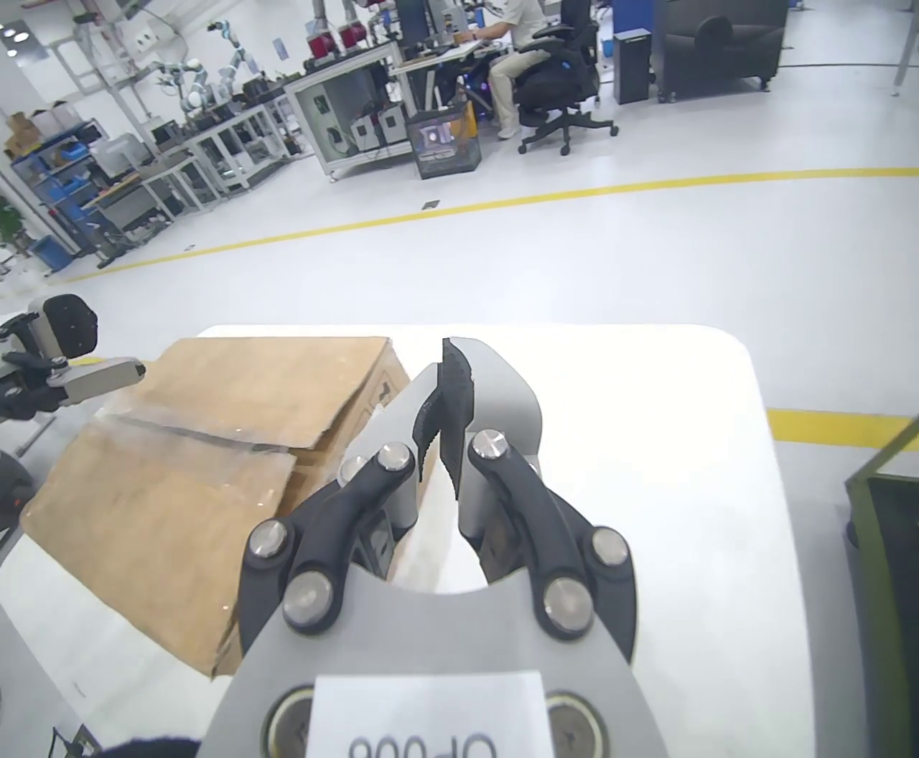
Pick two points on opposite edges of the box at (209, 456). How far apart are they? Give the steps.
Actual span ~ 23.5 cm
Opposite edges: (117, 611), (280, 338)
Apparent span = sqrt((280 - 117)**2 + (611 - 338)**2) = 318 px
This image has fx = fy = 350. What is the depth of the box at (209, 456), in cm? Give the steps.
Distance = focal length * actual span / apparent span = 350 * 23.5 / 318 = 25.9 cm
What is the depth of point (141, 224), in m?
4.094
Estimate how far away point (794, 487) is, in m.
0.763
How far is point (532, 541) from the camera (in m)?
0.067
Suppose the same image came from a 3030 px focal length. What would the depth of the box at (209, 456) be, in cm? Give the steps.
Distance = focal length * actual span / apparent span = 3030 * 23.5 / 318 = 223.9 cm
